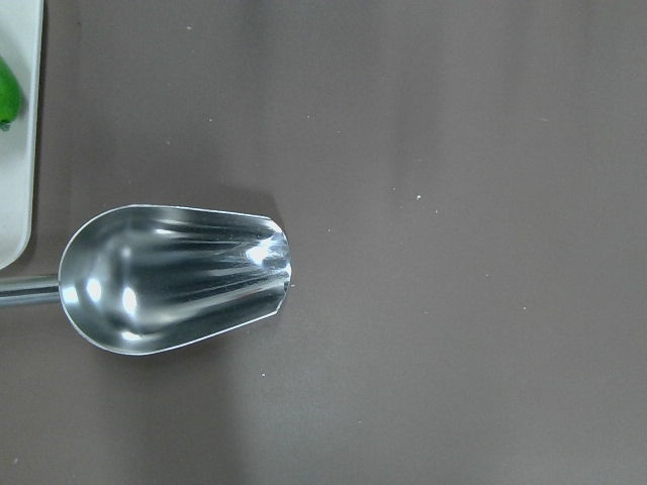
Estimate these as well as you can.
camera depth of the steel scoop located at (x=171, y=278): 321 millimetres
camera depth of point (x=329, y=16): 329 millimetres
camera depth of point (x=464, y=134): 343 millimetres
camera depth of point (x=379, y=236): 347 millimetres
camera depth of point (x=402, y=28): 333 millimetres
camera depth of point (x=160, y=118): 329 millimetres
